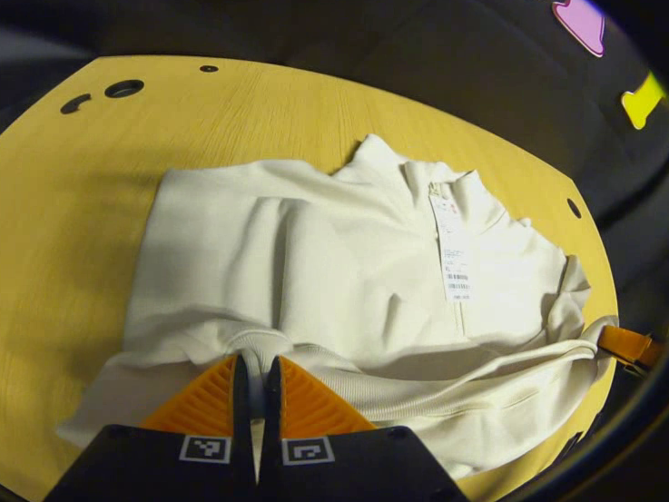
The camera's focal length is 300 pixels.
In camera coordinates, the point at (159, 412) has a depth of 72 millimetres.
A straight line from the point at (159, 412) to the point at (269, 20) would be 456 millimetres long.
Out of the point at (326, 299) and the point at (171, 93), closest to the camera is the point at (326, 299).
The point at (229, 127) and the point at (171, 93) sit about 113 millimetres from each other.
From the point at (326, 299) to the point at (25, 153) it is 352 millimetres.
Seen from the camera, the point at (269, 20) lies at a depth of 264 millimetres.
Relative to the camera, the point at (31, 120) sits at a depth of 174 millimetres.
